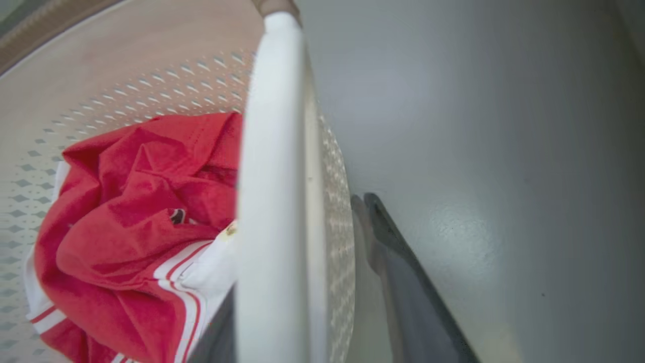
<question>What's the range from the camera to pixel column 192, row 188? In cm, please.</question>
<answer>approximately 16.2 cm</answer>
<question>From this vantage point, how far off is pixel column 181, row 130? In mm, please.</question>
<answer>approximately 176 mm</answer>
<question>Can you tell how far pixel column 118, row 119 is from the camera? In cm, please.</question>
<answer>approximately 18.5 cm</answer>
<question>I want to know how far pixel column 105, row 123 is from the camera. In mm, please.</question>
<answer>approximately 185 mm</answer>
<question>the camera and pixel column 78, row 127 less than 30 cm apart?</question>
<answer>yes</answer>
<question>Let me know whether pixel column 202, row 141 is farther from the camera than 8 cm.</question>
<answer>yes</answer>
